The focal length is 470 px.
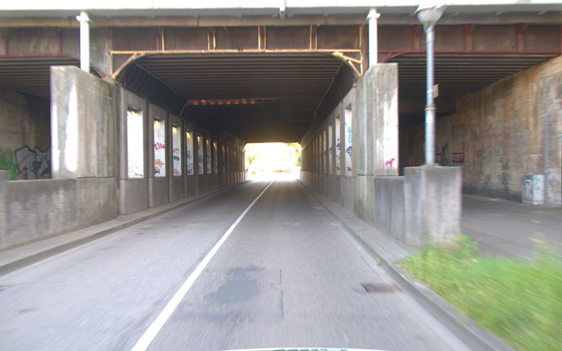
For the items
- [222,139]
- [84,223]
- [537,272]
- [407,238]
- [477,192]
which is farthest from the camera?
[222,139]

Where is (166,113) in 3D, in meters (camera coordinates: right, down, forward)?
(-5.12, -2.44, 20.33)

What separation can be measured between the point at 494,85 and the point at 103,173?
1524cm

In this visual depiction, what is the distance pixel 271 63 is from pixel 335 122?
17.4 feet

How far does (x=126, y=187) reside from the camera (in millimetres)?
14948

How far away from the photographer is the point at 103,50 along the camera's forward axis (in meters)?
14.5

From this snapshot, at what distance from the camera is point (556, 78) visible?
14.8 m

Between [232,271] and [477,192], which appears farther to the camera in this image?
[477,192]

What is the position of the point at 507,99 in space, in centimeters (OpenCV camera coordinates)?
(852, -267, 1817)

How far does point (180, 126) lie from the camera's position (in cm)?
2308

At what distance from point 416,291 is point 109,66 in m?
11.8

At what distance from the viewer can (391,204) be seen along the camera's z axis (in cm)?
987

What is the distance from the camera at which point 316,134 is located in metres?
31.9

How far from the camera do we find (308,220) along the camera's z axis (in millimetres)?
14086

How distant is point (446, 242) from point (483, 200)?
1124 cm

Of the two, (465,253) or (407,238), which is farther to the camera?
(407,238)

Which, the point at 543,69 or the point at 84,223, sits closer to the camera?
the point at 84,223

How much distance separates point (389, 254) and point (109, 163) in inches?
352

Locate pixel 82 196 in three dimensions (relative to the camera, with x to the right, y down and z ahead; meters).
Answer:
(-5.00, 0.57, 11.66)

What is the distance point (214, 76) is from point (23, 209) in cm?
1000

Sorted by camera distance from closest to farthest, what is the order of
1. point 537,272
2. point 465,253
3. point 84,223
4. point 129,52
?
point 537,272, point 465,253, point 84,223, point 129,52

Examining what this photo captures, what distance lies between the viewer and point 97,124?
41.6 ft

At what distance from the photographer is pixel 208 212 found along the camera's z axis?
17.1 m
